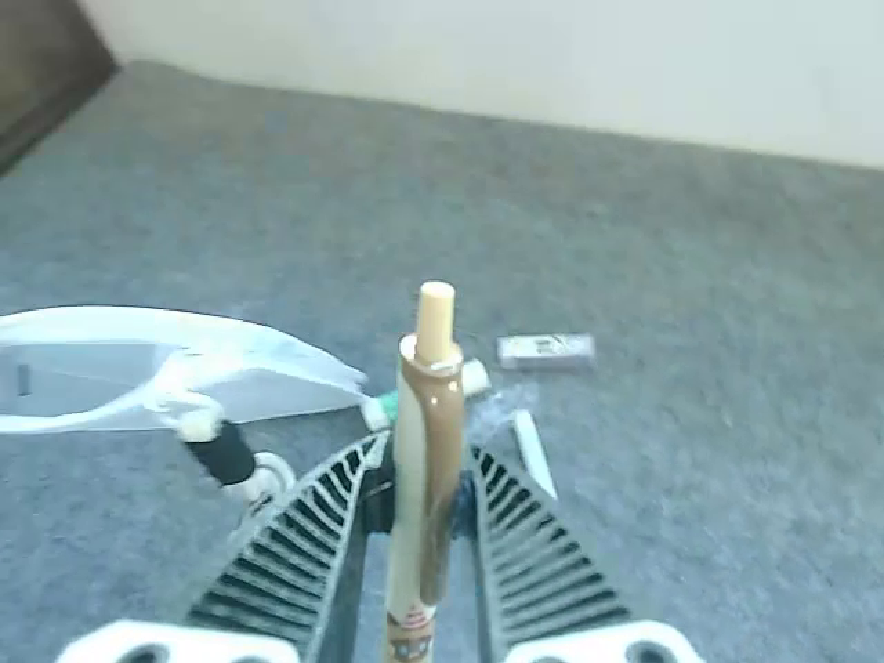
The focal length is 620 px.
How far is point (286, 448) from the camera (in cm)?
40.0
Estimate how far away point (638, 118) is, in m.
0.487
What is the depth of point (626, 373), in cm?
39.1
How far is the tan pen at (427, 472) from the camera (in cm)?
11.8
